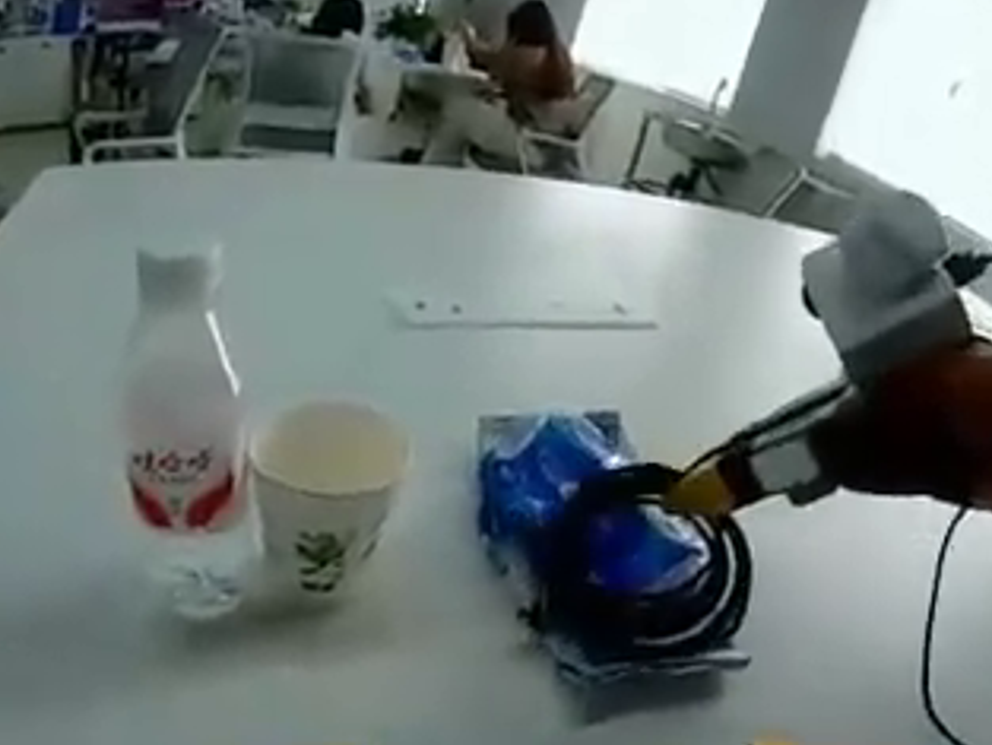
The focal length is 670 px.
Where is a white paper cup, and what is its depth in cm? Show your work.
Pixel: (331, 461)
Endpoints: (329, 404), (329, 594)
Size in the image = 594 − 404 = 190 px
Actual size ≈ 9.0 cm
Depth = focal length × actual size / size in the image = 670 × 9.0 / 190 = 31.7 cm
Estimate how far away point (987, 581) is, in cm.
48.6
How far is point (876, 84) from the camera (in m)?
2.411
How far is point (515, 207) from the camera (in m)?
0.965
